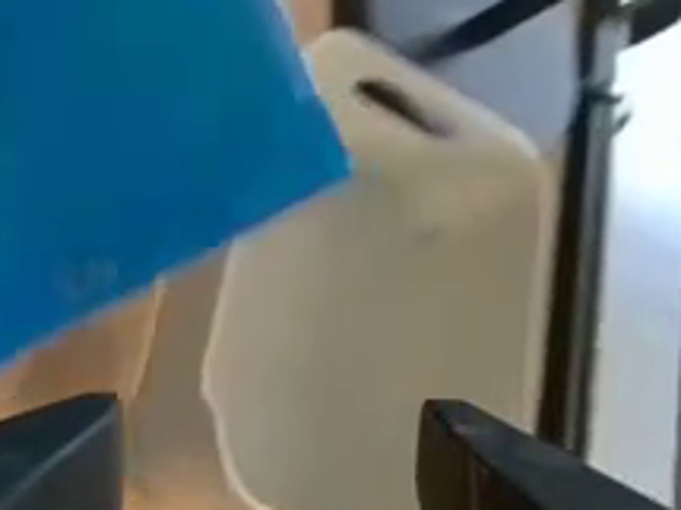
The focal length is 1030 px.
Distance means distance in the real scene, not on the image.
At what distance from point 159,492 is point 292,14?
24.4 cm

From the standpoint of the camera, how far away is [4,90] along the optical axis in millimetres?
246

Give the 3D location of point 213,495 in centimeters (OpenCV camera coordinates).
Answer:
(-5.0, 9.3, 39.4)

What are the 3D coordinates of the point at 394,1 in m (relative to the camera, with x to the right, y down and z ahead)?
(0.024, -0.125, 0.521)

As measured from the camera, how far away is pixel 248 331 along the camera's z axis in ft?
1.454

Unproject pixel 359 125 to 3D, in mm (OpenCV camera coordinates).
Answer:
(6, -57, 458)

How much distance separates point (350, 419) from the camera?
0.461 m

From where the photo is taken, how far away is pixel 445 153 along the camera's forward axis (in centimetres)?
47.9

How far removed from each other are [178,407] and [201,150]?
194 mm

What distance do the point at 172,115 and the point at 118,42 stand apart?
2.3 cm

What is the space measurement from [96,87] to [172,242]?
0.042 meters

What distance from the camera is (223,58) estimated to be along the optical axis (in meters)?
0.225

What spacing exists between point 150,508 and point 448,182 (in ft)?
0.670

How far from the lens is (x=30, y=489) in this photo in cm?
7.1

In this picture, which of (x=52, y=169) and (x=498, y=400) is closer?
(x=52, y=169)

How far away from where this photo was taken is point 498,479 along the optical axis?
0.087 m

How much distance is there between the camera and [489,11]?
0.539 meters

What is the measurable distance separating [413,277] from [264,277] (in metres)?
0.082

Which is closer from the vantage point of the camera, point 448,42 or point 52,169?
point 52,169

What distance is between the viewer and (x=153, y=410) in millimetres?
402
